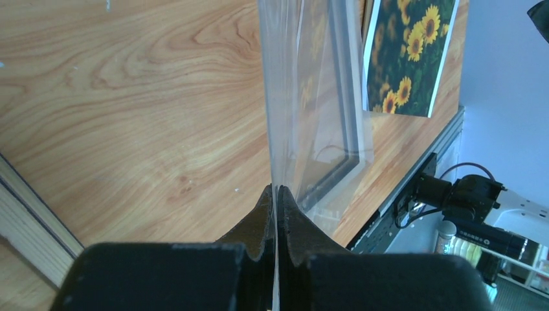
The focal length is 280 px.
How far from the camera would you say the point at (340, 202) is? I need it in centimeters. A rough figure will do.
42 cm
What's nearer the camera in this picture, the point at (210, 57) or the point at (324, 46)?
the point at (210, 57)
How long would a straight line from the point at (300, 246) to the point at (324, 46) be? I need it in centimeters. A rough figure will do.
29 cm
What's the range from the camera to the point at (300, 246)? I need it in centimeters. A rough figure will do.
7 cm
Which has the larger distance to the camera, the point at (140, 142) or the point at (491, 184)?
the point at (491, 184)
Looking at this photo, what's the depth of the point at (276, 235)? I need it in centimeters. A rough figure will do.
9 cm
